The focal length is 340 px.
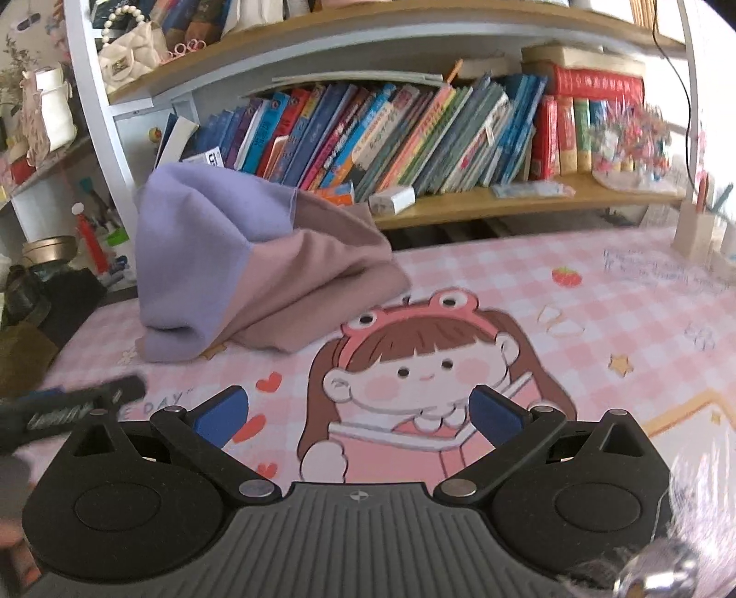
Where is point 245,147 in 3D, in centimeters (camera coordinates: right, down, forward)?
(-16.2, -23.4, 44.9)

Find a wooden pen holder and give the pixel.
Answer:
(696,229)

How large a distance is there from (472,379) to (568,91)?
483 mm

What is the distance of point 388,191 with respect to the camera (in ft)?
1.50

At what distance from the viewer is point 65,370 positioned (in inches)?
14.54

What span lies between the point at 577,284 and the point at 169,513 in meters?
0.39

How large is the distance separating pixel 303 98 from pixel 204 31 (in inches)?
7.41

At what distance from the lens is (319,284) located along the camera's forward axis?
1.191 feet

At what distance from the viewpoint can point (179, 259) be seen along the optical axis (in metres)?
0.33

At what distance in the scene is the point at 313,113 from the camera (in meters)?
0.43

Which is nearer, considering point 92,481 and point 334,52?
point 92,481

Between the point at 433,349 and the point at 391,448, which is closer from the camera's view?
the point at 391,448

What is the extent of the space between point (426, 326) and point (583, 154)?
47.8 centimetres

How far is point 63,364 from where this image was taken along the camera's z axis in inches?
15.13

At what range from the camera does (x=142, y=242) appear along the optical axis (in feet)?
1.10

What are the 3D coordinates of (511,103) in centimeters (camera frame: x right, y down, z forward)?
(22.8, -29.9, 40.2)

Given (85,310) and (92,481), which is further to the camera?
(85,310)

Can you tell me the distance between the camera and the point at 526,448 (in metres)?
0.07
